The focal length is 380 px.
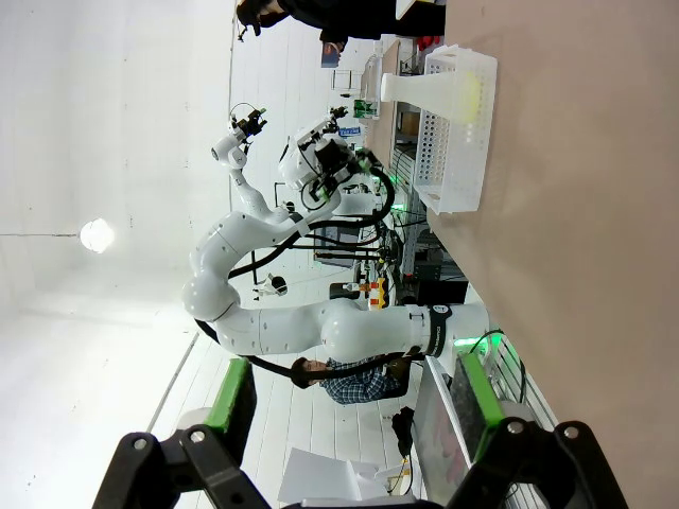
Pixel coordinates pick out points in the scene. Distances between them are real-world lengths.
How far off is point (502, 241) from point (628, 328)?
29.0 centimetres

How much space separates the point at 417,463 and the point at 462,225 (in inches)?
37.74

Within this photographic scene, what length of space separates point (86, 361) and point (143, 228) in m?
2.008

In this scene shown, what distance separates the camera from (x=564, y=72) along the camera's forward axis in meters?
0.355

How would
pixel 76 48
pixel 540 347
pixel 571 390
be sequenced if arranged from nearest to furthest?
pixel 571 390, pixel 540 347, pixel 76 48

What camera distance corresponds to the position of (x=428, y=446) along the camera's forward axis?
1087 mm

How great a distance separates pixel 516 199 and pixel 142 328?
3.907m

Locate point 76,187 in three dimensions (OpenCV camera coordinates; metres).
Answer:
(-3.442, -0.967, 4.106)

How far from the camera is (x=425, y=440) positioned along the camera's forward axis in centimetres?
112.0

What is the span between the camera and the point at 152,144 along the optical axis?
410.2 cm

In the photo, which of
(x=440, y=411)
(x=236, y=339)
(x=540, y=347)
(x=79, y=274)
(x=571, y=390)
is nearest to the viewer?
(x=571, y=390)

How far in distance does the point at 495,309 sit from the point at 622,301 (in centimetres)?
27.6

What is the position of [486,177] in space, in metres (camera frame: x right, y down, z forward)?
(0.244, -0.141, 0.604)

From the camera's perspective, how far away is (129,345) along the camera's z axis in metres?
3.268

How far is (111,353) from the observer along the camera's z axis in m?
3.111

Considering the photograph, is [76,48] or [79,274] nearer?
[76,48]

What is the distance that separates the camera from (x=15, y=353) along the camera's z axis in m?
2.725

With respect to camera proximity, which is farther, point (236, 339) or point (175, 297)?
point (175, 297)

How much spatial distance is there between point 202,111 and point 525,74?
14.154ft

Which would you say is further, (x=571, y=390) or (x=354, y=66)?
(x=354, y=66)

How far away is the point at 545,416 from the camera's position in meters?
0.579

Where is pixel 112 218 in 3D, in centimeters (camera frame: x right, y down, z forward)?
(-292.1, -54.3, 429.4)

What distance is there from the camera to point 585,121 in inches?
13.01
